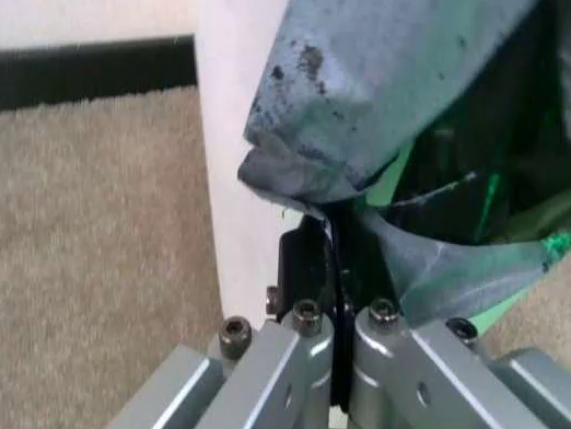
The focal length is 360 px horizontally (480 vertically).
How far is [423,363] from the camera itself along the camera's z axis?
0.073m

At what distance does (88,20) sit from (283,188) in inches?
14.63

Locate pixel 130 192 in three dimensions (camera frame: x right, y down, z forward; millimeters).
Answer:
(-159, -17, 366)

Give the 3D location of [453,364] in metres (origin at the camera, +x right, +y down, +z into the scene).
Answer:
(0.033, 0.022, 0.069)

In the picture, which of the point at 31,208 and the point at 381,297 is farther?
the point at 31,208

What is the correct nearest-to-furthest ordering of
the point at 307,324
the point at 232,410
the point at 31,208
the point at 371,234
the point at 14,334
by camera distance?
the point at 232,410, the point at 307,324, the point at 371,234, the point at 14,334, the point at 31,208

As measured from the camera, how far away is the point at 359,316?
0.090 meters

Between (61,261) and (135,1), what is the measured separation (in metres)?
0.225

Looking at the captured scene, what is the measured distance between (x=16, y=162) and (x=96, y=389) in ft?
0.690

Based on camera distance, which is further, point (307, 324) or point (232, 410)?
point (307, 324)

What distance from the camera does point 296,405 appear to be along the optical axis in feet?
0.265

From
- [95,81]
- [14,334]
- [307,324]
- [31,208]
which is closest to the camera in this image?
[307,324]

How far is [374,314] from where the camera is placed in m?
0.088

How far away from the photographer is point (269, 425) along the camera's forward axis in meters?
0.069

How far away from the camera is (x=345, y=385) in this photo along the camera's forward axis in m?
0.098

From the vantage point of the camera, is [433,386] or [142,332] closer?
[433,386]

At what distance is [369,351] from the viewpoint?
0.085 metres

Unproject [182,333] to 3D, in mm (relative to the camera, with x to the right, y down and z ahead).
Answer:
(-87, 75, 297)

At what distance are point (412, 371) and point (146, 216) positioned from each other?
324 mm

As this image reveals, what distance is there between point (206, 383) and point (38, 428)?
23.8 cm

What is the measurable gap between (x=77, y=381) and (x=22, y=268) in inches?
3.85

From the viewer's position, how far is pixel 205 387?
0.077 metres

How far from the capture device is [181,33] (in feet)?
1.431
